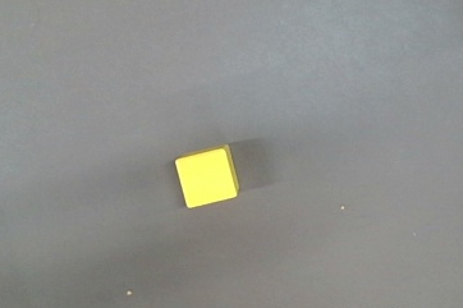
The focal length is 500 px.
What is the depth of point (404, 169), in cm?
52.0
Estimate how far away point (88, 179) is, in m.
0.53
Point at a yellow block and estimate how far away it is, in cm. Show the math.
Pixel: (207, 174)
Edges: (180, 183), (235, 170)
Size in pixels = √((235 − 180)² + (183 − 170)²) = 57 px
Physical size ≈ 5.4 cm
Distance from the camera = focal length × physical size ÷ size in pixels = 500 × 5.4 ÷ 57 = 47.4 cm
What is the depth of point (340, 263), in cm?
53.0
